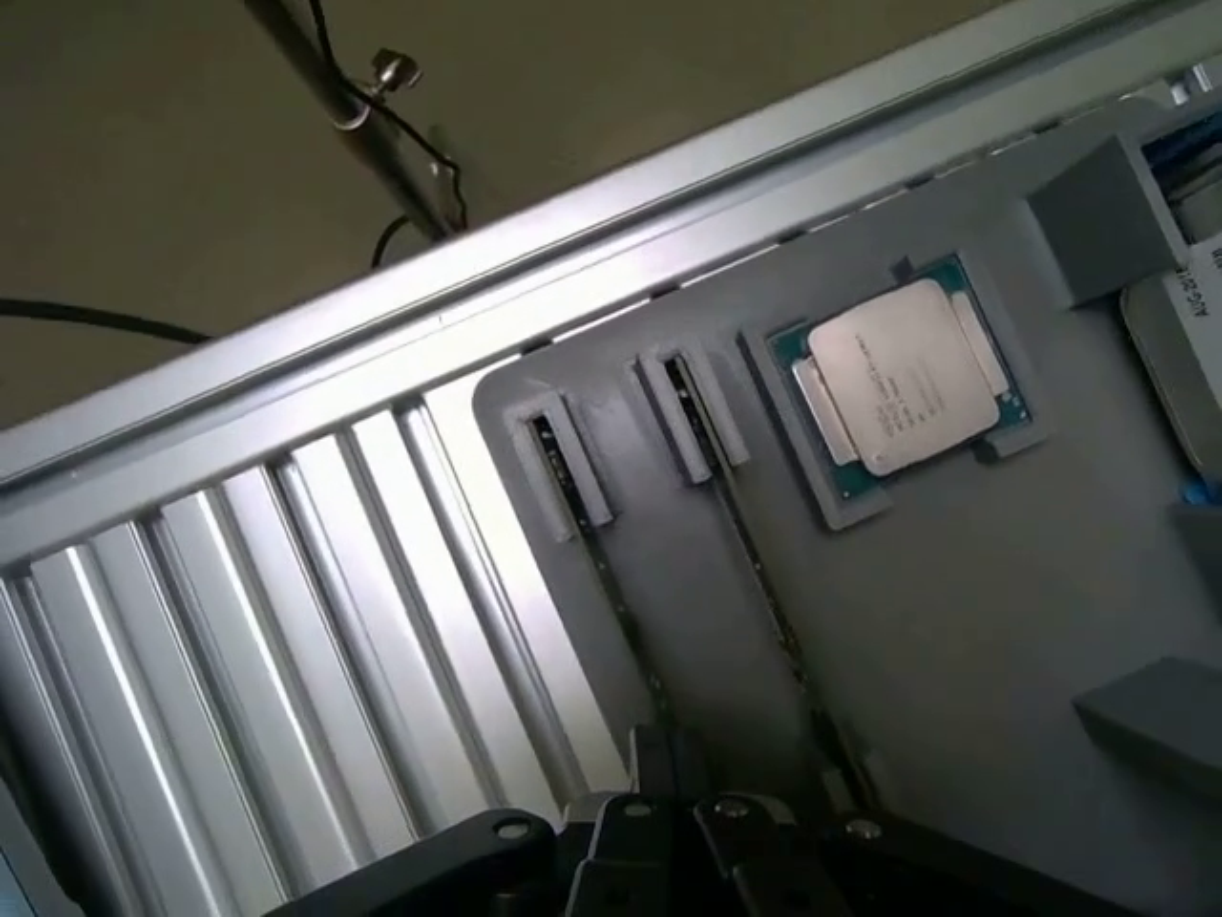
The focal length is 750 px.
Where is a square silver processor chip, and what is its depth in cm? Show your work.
Position in the image: (905, 381)
Edges: (868, 303), (935, 453)
Size in pixels = sqrt((935 - 868)**2 + (453 - 303)**2) = 164 px
Real size ~ 4.2 cm
Distance from the camera = focal length * real size / size in pixels = 750 * 4.2 / 164 = 19.2 cm
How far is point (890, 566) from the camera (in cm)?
20.1
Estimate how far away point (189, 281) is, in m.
1.09
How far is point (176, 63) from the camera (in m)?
1.12
